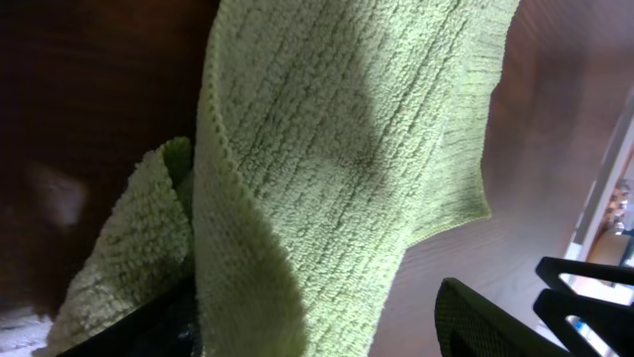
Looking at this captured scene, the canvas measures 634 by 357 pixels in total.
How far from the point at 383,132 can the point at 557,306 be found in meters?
0.14

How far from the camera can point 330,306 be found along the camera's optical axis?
0.423 ft

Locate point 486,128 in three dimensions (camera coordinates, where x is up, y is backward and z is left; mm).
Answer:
(38, -239, -125)

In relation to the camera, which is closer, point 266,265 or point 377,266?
point 266,265

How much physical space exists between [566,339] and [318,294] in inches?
5.47

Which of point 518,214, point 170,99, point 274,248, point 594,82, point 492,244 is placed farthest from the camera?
point 594,82

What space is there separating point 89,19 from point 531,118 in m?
0.34

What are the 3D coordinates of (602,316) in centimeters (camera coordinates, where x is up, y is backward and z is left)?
(-6.8, -15.7, -14.0)

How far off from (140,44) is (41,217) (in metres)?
0.05

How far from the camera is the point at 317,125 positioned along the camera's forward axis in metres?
0.11

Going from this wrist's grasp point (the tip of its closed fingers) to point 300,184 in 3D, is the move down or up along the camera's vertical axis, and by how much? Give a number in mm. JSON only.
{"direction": "up", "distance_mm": 32}

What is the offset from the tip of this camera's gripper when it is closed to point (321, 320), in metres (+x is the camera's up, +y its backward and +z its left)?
(-0.023, -0.032, -0.002)

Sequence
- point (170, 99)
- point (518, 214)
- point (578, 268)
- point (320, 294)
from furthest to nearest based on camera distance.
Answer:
point (518, 214) > point (578, 268) > point (320, 294) > point (170, 99)

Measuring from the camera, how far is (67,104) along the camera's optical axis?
0.248 feet

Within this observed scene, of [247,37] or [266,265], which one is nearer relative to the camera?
[266,265]

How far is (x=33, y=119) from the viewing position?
73 mm

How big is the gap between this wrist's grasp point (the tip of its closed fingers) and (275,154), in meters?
0.04

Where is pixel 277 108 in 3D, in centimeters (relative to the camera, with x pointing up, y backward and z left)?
(2.2, -10.2, 1.3)

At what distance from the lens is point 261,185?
105mm

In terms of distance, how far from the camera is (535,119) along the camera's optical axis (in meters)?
0.31

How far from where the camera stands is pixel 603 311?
6.16 inches

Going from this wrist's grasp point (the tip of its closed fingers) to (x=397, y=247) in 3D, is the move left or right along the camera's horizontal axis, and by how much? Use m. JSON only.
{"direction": "right", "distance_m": 0.035}

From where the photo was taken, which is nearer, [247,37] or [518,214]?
[247,37]

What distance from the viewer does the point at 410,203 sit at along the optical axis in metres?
0.14

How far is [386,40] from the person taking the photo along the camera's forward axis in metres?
0.12

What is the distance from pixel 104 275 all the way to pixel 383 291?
10.9 centimetres

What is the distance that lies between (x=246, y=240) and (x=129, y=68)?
0.05m
